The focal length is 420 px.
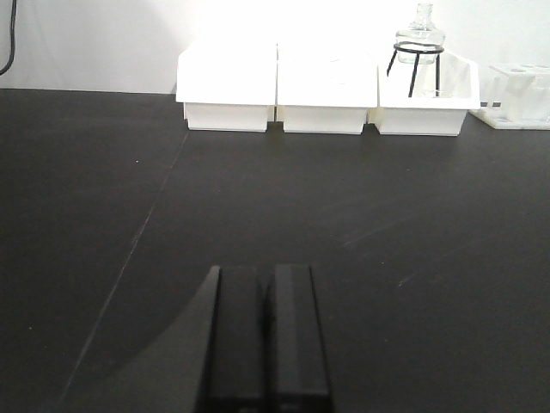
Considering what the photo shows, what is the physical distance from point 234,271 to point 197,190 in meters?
0.404

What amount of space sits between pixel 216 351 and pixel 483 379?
0.888ft

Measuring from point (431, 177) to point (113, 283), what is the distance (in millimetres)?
409

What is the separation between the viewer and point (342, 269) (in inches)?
15.03

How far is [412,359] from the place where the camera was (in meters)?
0.297

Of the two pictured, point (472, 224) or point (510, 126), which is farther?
point (510, 126)

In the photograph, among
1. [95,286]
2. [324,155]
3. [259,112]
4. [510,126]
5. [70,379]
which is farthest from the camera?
[510,126]

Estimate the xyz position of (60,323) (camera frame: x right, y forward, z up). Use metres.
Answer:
(-0.149, 0.316, -0.101)

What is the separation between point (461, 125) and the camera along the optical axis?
2.229 feet

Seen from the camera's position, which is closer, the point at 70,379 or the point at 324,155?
the point at 70,379

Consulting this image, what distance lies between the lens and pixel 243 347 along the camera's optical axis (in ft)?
0.279

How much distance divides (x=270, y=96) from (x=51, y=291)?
41.8 cm

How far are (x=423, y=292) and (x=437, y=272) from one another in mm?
35

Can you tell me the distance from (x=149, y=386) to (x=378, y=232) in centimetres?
39.2

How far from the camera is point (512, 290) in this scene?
36.3cm

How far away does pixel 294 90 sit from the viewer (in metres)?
0.652

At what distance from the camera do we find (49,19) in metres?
0.802

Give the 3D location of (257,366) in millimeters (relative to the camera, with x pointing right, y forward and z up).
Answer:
(-1, 80, -34)

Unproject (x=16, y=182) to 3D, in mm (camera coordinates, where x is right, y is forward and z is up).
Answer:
(-292, 509, 6)

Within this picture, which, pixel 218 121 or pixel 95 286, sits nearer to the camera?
pixel 95 286

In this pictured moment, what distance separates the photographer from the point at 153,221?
44.3cm

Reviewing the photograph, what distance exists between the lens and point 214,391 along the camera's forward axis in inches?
2.97

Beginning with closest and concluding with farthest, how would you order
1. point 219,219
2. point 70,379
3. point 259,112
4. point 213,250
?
point 70,379, point 213,250, point 219,219, point 259,112
